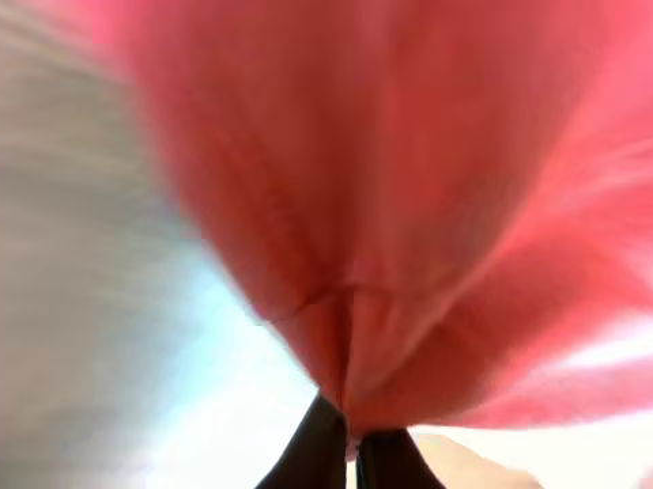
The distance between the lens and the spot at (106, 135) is 9.5 cm.
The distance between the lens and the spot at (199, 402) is 13.9 cm.
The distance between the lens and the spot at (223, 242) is 10.6 cm.
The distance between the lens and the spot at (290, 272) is 10.9 cm.
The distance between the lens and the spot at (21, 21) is 8.5 cm.
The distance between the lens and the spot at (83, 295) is 11.8 cm.
